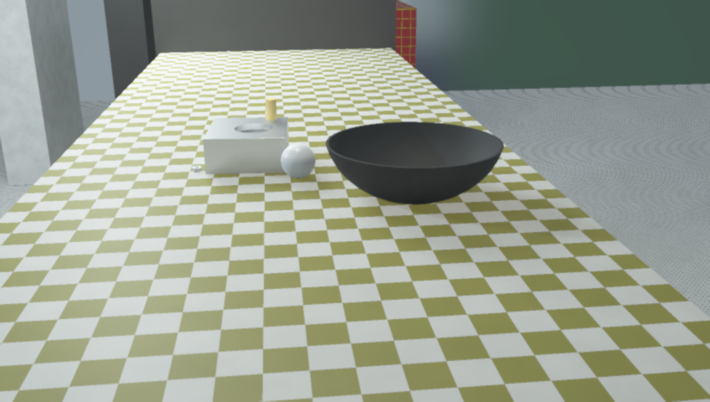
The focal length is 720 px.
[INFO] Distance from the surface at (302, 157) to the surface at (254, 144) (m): 0.067
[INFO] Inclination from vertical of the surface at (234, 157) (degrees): 0
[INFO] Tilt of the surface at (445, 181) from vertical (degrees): 29
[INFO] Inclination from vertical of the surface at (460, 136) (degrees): 24
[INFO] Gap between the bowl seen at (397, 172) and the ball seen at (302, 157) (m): 0.034
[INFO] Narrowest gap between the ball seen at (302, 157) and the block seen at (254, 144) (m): 0.005
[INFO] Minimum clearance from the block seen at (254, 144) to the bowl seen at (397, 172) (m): 0.069
